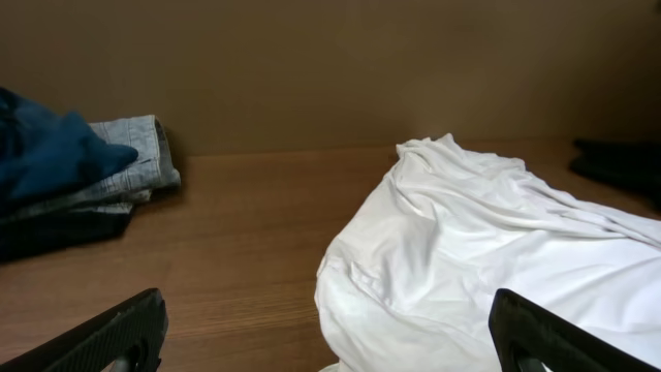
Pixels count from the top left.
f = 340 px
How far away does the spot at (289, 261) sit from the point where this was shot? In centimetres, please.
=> 36.3
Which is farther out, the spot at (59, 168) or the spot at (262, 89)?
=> spot at (262, 89)
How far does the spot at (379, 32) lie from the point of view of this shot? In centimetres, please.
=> 53.8
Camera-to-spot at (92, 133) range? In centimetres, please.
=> 43.2
